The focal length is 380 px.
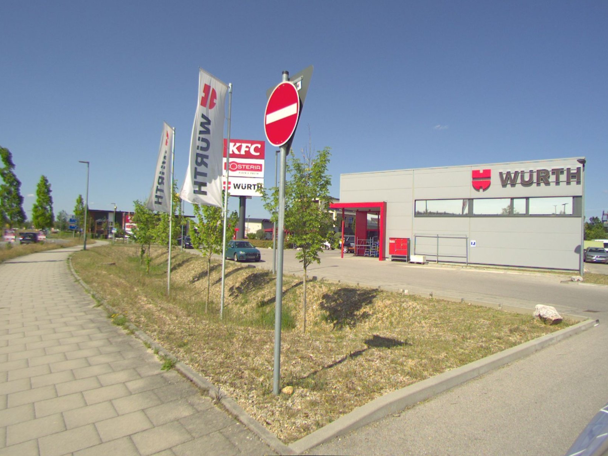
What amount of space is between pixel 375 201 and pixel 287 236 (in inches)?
800

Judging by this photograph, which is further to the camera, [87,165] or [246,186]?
[246,186]

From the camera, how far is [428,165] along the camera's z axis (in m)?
27.1

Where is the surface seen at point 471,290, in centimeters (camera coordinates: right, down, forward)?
(619, 222, 1392)

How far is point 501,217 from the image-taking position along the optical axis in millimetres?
24290

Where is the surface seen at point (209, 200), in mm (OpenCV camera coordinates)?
(-3064, -873, 12213)

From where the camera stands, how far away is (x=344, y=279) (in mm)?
16587

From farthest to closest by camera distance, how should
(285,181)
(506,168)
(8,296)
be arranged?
(506,168), (285,181), (8,296)

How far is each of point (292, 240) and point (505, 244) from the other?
19071 millimetres

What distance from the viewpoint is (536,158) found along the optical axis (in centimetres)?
2321

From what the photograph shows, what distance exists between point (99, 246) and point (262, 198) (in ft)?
119

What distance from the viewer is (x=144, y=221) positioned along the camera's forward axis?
28.4m

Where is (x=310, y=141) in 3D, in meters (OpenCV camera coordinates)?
(0.18, -2.22, 10.09)

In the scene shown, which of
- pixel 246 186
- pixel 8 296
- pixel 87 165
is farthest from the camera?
pixel 246 186

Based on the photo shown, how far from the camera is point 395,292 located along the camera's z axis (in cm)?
1284

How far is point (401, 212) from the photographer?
28133 millimetres

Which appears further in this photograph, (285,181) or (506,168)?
(506,168)

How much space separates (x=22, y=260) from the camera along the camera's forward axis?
19.2 meters

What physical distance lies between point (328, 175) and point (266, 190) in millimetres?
1794

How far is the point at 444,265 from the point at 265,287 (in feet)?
42.8

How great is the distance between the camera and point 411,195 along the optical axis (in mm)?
27756

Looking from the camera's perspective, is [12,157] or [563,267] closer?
[563,267]

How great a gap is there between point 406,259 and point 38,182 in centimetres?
3471
